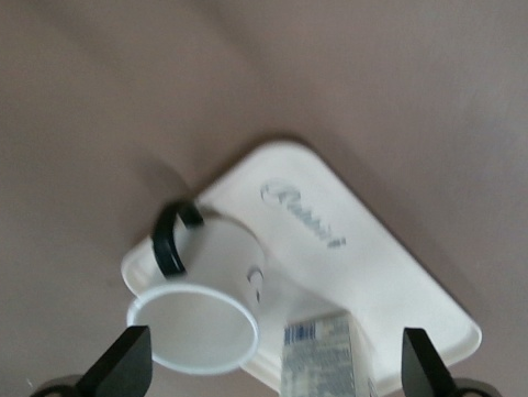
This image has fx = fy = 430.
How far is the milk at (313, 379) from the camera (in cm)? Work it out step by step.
Real span ≈ 7.6 cm
Edge pixels: (281, 379), (370, 379)
Span in pixels = 370 - 281 = 89 px
Distance = focal length · real span / span in pixels = 430 · 7.6 / 89 = 36.7 cm
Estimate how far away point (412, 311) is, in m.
0.412
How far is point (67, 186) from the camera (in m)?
0.347
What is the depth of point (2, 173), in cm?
34.1
